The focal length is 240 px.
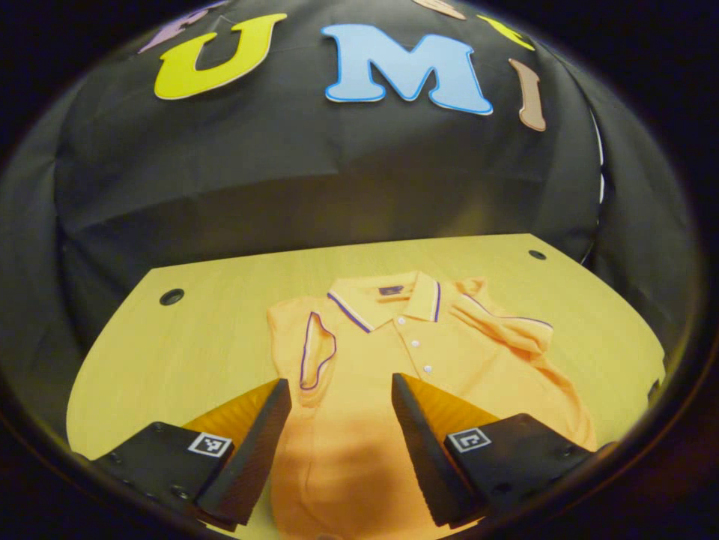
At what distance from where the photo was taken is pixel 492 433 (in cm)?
6.0

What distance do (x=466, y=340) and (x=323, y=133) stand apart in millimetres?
478

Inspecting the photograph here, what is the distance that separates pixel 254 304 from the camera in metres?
0.362

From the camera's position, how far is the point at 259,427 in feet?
0.247

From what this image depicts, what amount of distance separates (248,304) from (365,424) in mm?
282

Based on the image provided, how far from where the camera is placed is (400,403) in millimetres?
115

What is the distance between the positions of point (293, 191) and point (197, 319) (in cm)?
33.7

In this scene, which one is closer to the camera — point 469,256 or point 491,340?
point 491,340

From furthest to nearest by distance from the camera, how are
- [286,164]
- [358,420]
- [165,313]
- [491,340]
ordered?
[286,164] → [165,313] → [491,340] → [358,420]

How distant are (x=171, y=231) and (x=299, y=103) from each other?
1.458ft

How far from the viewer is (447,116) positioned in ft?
1.341

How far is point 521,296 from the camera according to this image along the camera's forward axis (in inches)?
14.53

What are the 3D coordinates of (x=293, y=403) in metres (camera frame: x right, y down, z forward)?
(-0.062, 0.149, 0.196)

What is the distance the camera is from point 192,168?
380mm

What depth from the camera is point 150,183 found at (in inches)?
14.36

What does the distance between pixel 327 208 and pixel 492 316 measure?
1.296 ft

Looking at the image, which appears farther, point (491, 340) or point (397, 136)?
point (397, 136)

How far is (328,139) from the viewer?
415 mm

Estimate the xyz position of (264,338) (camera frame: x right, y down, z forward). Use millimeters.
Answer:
(-126, 104, 289)

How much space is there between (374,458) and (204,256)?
57.8 cm

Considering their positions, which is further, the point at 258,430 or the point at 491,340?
the point at 491,340

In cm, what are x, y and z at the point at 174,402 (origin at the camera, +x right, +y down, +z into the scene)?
(-20.9, 17.2, 17.1)

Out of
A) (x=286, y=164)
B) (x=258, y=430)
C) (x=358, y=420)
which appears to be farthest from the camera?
(x=286, y=164)
